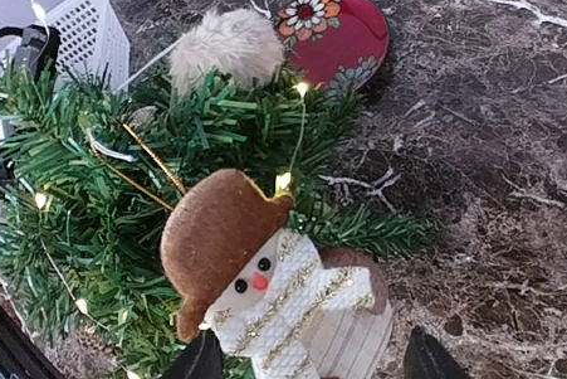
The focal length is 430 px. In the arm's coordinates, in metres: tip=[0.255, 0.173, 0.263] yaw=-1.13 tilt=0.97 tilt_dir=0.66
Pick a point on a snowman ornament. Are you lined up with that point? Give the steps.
Snowman ornament: at (254, 282)
Where the gripper would land if lowered vertically: (412, 347)
Gap right in the image ≈ -0.032 m
Gap up in the image ≈ 0.024 m
Image right, in the arm's axes = (cos(yaw), sin(yaw)) = (cos(-1.13), sin(-1.13)) = (0.427, -0.904)
Image up, in the arm's axes = (-sin(yaw), cos(yaw)) = (0.904, 0.427)
Move = gap right × image right + gap up × image up = -0.032 × (0.427, -0.904) + 0.024 × (0.904, 0.427) = (0.008, 0.039) m
New position = tip + move = (0.255, 0.173) + (0.008, 0.039) = (0.263, 0.212) m
Length of the move = √(0.008² + 0.039²) = 0.040 m
Lined up (within 0.02 m)? 0.040 ≥ 0.02, so no
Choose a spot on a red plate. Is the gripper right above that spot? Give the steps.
Red plate: at (332, 30)
Where the gripper would land if lowered vertically: (412, 347)
Gap right in the image ≈ -0.057 m
Gap up in the image ≈ 0.325 m
Image right, in the arm's axes = (cos(yaw), sin(yaw)) = (cos(-1.13), sin(-1.13)) = (0.427, -0.904)
Image up, in the arm's axes = (-sin(yaw), cos(yaw)) = (0.904, 0.427)
Move = gap right × image right + gap up × image up = -0.057 × (0.427, -0.904) + 0.325 × (0.904, 0.427) = (0.269, 0.190) m
New position = tip + move = (0.255, 0.173) + (0.269, 0.190) = (0.524, 0.363) m
Length of the move = √(0.269² + 0.190²) = 0.329 m
Lined up (within 0.02 m)? 0.329 ≥ 0.02, so no
